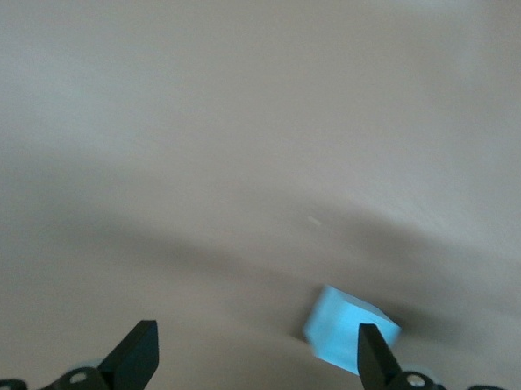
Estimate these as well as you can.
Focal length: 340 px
the blue block left/right from fingers (centimetres; positive means right) = 6.4
lens-to-blue block distance (centimetres) = 31.2
